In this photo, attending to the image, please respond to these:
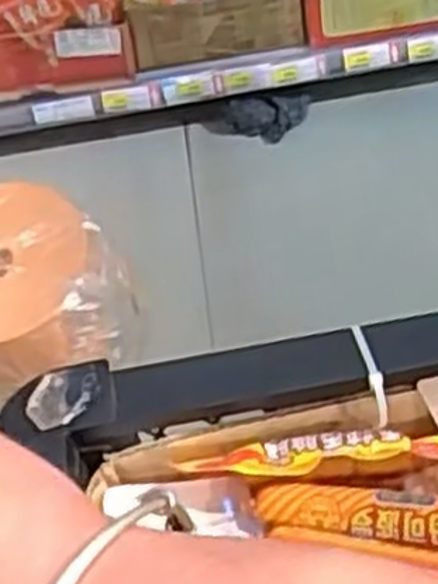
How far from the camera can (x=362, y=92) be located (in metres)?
1.66

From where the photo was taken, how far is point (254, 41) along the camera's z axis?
1.55m

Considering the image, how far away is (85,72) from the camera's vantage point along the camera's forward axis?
5.147ft

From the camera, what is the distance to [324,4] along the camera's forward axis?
4.919 ft

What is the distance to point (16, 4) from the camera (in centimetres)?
147.7

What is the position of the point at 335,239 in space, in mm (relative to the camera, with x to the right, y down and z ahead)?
(212, -95, 1793)

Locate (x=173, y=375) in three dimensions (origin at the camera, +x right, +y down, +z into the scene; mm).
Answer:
(-22, 42, 511)

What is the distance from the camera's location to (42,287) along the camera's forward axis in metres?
1.29

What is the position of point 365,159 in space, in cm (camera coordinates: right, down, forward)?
(25.7, -23.2, 172.5)

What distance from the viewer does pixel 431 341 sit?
19.72 inches

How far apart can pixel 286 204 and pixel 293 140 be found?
12.3 centimetres

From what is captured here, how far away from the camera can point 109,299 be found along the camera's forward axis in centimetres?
128.6

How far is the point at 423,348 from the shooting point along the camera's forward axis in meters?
0.50
